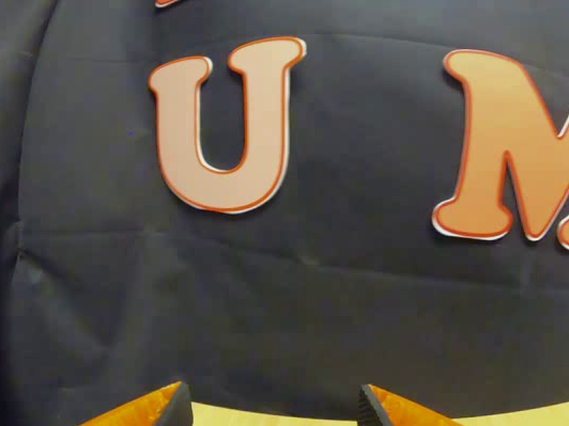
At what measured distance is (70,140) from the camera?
1.726 ft

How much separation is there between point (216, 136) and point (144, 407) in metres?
0.463

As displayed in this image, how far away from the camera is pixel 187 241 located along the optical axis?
545 millimetres

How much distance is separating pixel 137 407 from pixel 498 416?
73.1cm

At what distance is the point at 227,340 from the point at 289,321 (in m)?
0.125

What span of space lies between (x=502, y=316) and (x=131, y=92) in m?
0.757

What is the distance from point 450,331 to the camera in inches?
18.34

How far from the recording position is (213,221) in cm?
52.8

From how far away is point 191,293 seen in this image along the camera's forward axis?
0.553m

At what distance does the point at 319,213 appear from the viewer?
0.480m

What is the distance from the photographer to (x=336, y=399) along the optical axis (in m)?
0.522

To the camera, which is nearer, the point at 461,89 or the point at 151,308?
the point at 461,89

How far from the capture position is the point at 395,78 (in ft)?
1.407

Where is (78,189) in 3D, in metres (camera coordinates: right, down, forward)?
(-0.369, -0.058, 0.536)

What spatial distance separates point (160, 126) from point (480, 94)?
0.492 m

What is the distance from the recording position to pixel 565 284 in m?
0.415

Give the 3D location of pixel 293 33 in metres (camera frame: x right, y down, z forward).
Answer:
(0.015, -0.313, 0.456)

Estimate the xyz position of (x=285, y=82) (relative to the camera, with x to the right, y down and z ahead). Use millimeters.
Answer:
(1, -215, 462)

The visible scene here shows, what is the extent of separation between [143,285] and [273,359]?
27.3 centimetres
